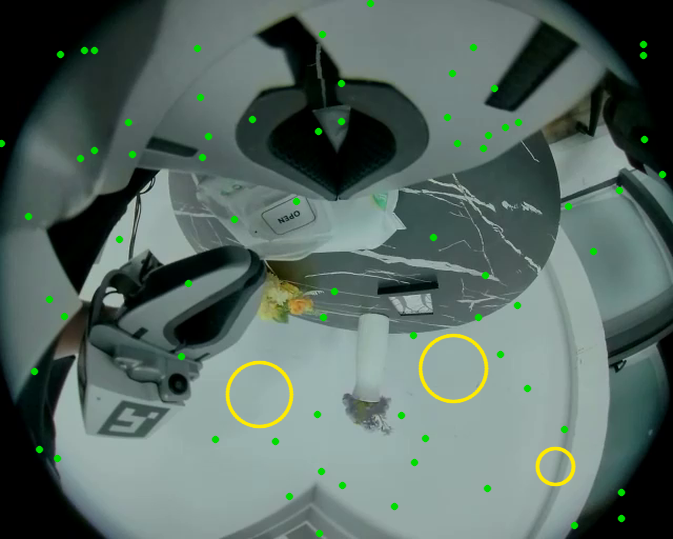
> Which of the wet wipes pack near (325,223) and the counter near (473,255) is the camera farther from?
the counter
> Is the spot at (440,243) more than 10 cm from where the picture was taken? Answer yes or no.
yes
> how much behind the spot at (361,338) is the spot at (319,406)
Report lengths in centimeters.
about 20.0 cm
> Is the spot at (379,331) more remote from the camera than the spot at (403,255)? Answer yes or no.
yes
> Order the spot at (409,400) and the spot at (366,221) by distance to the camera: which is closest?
the spot at (366,221)
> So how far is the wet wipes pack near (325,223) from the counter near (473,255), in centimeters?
about 20.4 cm
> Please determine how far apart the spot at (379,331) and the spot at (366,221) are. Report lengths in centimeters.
about 37.8 cm
